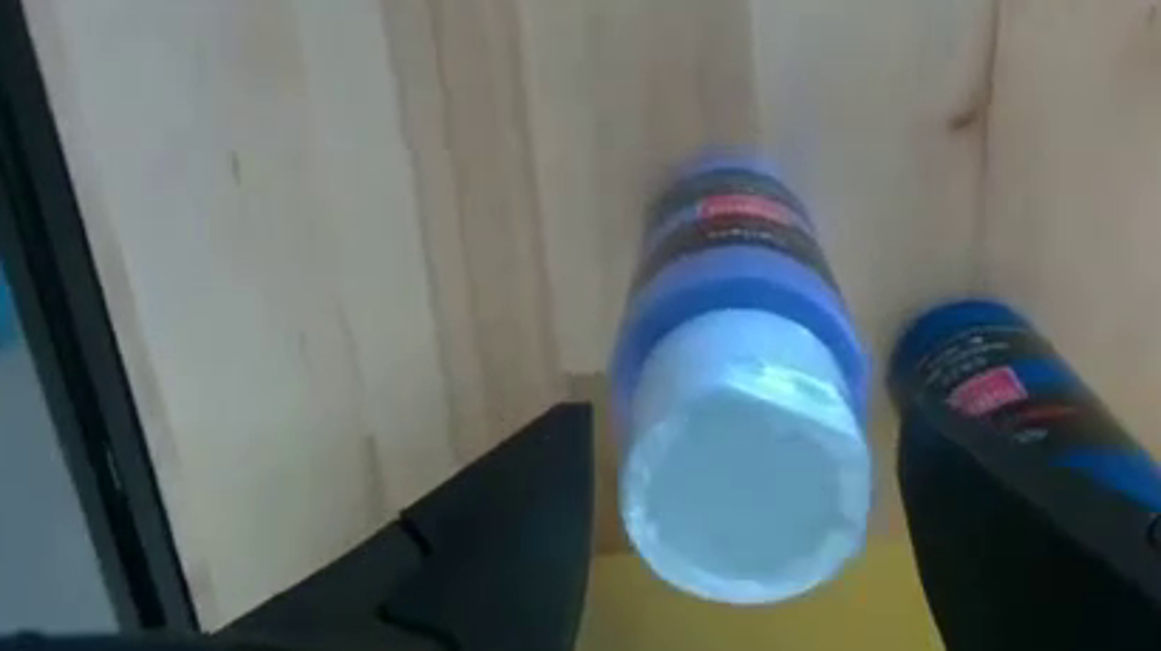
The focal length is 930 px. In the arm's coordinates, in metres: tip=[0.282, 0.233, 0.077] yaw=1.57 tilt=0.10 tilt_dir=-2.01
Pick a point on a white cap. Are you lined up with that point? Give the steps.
White cap: at (746, 465)
Spot straight below the gripper: (768, 445)
Gap right in the picture ≈ -0.003 m
Gap up in the picture ≈ 0.006 m (measured in the arm's xy plane; from this camera angle, the point appears below the landing spot)
Picture right, in the arm's axes = (cos(yaw), sin(yaw)) = (cos(1.57), sin(1.57)) = (0.001, 1.000)
Picture up, in the arm's axes = (-sin(yaw), cos(yaw)) = (-1.000, 0.001)
Move = gap right × picture right + gap up × picture up = -0.003 × (0.001, 1.000) + 0.006 × (-1.000, 0.001) = (-0.006, -0.003) m
New position = tip + move = (0.282, 0.233) + (-0.006, -0.003) = (0.276, 0.230) m
Length of the move = √((-0.006)² + (-0.003)²) = 0.007 m
Lined up (within 0.02 m)? 0.007 < 0.02, so yes
